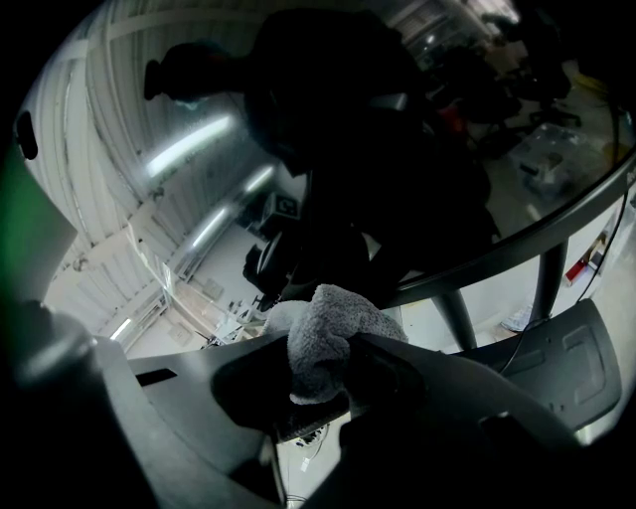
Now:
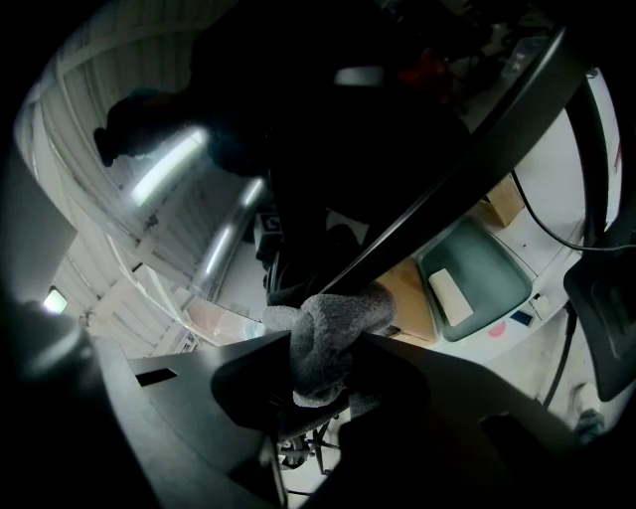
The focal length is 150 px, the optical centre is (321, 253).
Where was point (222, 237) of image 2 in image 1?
[217, 214]
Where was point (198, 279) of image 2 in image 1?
[183, 249]
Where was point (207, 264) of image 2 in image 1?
[196, 237]
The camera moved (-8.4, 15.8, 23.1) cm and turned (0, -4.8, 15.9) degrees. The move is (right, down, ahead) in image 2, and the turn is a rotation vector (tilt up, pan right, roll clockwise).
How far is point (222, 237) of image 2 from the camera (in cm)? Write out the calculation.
Match in image 1: (217, 214)
Lens distortion: too large to triangulate
Depth by eye: about 331.7 cm
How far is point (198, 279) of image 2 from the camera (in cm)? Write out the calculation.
Match in image 1: (183, 249)
Lens distortion: too large to triangulate
Depth by eye: about 281.2 cm
